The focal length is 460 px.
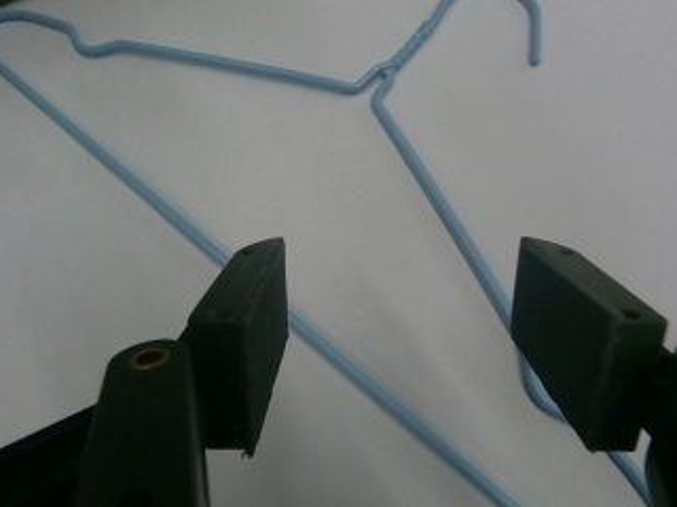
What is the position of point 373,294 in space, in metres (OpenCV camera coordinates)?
(0.014, 0.016, 0.181)

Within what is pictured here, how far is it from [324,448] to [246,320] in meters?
0.108

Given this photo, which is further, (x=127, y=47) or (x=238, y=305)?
(x=127, y=47)

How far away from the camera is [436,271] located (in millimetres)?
181

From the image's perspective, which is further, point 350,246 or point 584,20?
point 584,20

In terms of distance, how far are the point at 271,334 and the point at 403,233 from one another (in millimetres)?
110

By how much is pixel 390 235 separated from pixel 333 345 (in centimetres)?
5.0

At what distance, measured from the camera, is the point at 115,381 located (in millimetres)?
65

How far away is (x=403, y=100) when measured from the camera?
211 mm

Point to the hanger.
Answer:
(419, 163)

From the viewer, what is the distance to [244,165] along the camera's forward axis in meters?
0.208

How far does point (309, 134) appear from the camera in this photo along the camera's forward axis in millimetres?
210

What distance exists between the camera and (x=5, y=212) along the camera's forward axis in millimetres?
212

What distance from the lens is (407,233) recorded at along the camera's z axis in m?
0.188

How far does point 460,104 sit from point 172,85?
0.456 feet

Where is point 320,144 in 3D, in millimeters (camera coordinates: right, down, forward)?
(-8, -49, 207)

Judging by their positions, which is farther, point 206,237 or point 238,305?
point 206,237

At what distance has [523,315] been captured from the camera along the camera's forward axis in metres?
0.097
